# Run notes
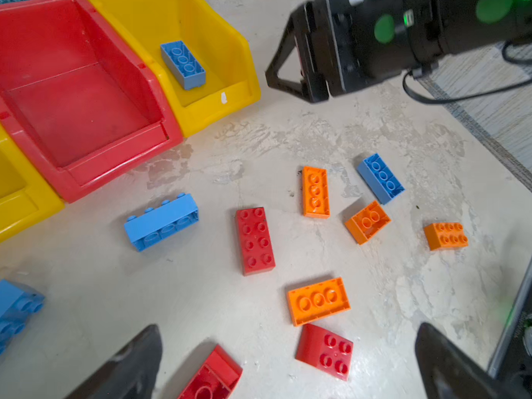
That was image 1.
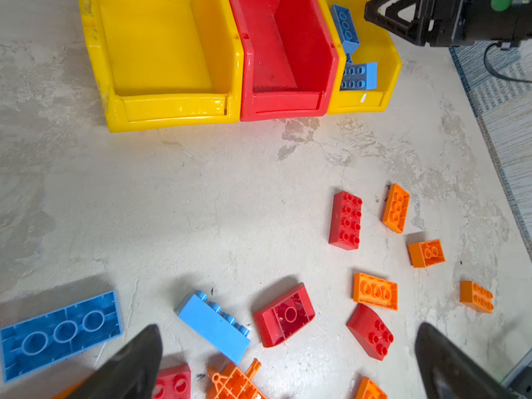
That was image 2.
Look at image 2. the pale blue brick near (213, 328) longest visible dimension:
6.6 centimetres
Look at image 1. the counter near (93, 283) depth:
23.2 centimetres
